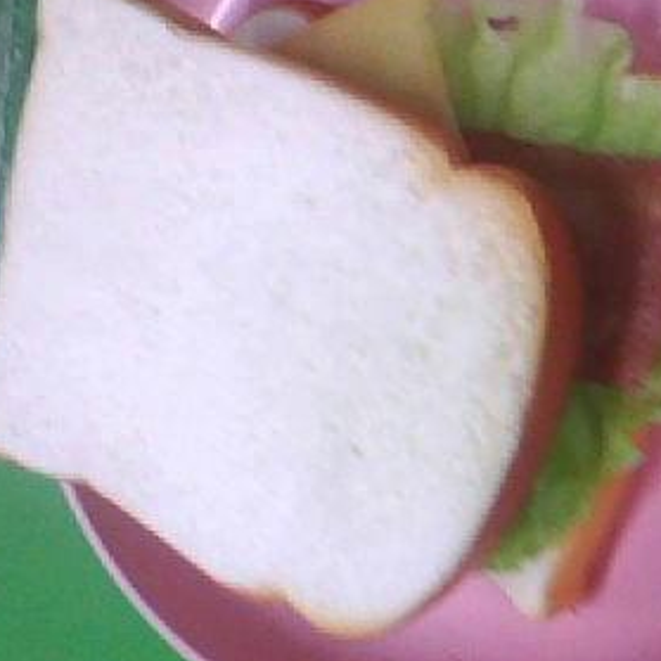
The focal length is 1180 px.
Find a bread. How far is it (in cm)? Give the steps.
Pixel: (285, 328)
Edge pixels: (154, 532), (347, 94)
Size in the image = √((347 − 154)² + (532 − 94)²) = 479 px
Actual size ≈ 9.8 cm
Distance = focal length × actual size / size in the image = 1180 × 9.8 / 479 = 24.1 cm
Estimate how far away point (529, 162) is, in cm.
22.5
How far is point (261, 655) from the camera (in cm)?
28.0
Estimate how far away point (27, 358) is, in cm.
25.9
